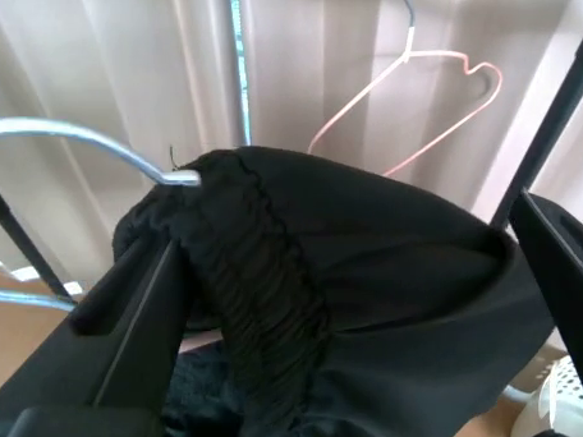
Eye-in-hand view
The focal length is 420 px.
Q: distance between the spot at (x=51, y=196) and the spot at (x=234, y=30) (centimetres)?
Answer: 71.0cm.
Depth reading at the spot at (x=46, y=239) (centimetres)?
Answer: 117.5cm.
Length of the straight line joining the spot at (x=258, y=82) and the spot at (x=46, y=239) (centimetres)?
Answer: 86.8cm.
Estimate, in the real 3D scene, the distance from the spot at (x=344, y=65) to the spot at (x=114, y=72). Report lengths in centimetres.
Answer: 37.1cm.
